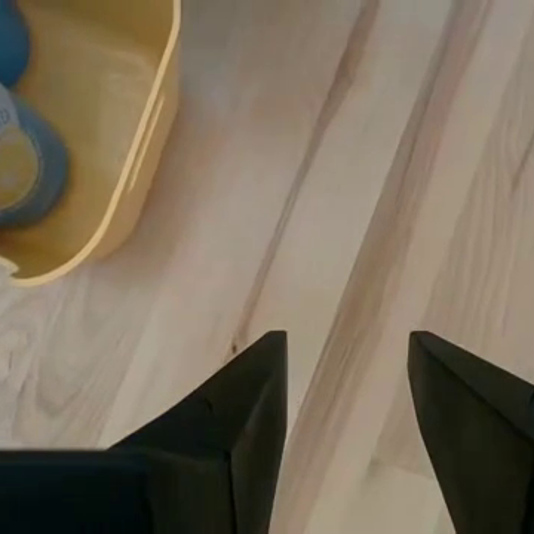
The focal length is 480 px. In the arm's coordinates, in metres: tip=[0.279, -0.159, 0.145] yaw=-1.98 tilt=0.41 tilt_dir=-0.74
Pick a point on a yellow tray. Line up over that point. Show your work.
Yellow tray: pixel (100, 80)
Going straight down, the gripper lands at: (285, 317)
Offset right in the image ≈ -0.098 m
Offset up in the image ≈ 0.125 m
Image right, in the arm's axes = (cos(yaw), sin(yaw)) = (cos(-1.98), sin(-1.98)) = (-0.398, -0.917)
Image up, in the arm's axes = (-sin(yaw), cos(yaw)) = (0.917, -0.398)
Move = offset right × image right + offset up × image up = -0.098 × (-0.398, -0.917) + 0.125 × (0.917, -0.398) = (0.154, 0.040) m
Goal = tip + move = (0.279, -0.159) + (0.154, 0.040) = (0.433, -0.119) m
Length of the move = √(0.154² + 0.040²) = 0.159 m
Lined up to begin with (within 0.02 m)? 0.159 ≥ 0.02, so no
